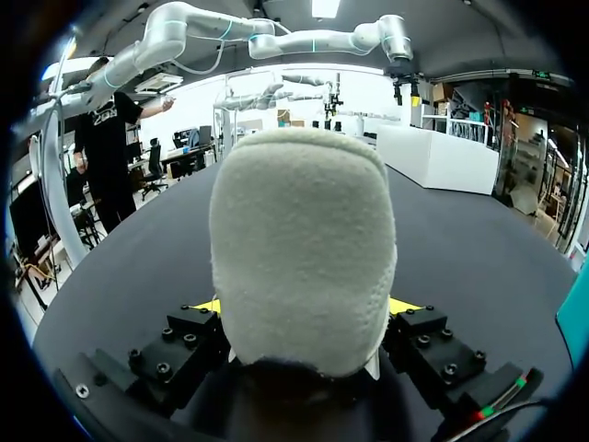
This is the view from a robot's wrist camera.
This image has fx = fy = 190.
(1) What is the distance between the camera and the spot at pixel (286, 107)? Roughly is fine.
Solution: 354 cm
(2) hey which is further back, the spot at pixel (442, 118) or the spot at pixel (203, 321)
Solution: The spot at pixel (442, 118)
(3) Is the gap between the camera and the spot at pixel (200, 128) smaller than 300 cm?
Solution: Yes
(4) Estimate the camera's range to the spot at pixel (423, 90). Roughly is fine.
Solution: 341 cm
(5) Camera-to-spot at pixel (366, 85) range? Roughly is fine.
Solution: 361 cm
